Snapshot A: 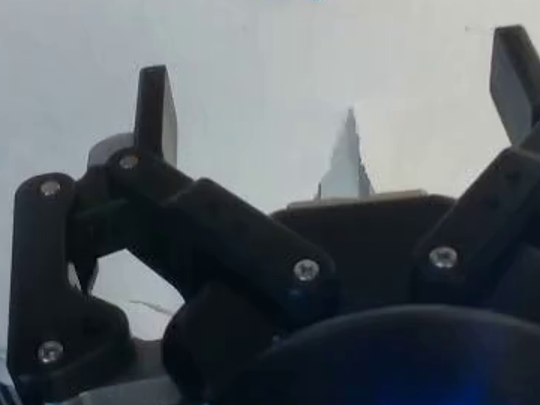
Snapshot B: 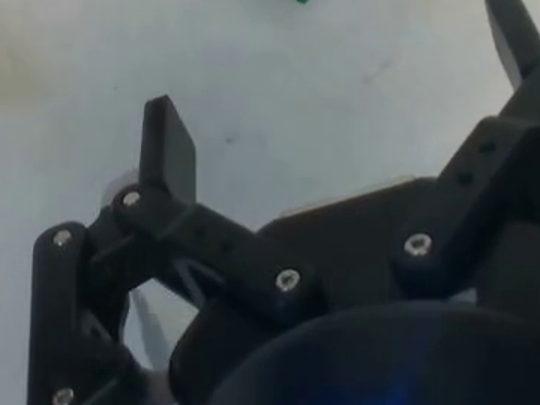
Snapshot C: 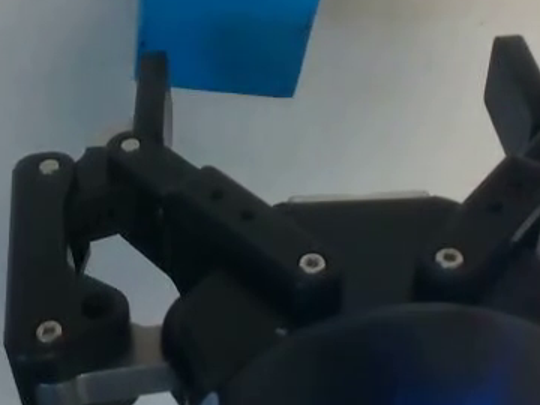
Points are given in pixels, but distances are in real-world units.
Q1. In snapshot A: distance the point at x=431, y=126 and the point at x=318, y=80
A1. 0.10 metres

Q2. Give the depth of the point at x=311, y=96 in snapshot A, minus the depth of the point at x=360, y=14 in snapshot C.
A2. 0.36 metres

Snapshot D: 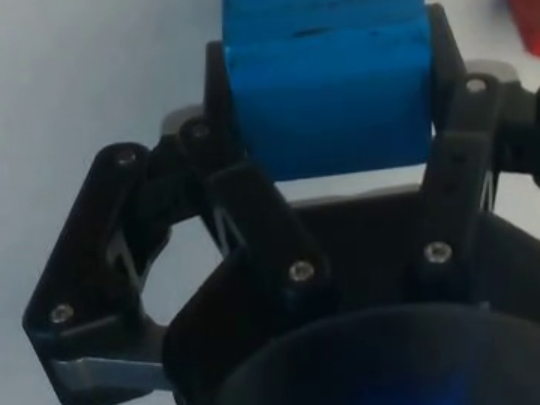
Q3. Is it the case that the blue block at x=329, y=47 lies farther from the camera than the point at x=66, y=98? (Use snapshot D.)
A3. No

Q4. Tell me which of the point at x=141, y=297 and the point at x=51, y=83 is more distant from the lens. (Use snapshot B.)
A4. The point at x=141, y=297

